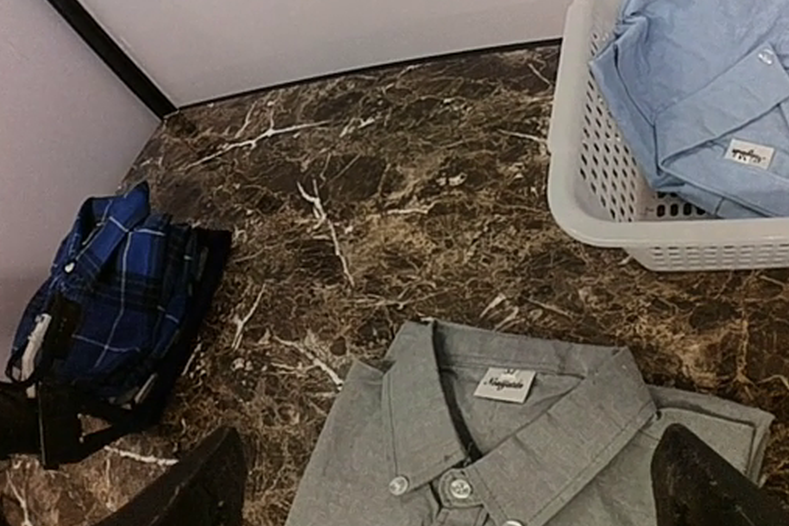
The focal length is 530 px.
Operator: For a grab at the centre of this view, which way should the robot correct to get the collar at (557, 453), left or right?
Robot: right
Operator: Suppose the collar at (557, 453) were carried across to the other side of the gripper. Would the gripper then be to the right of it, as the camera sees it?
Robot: yes
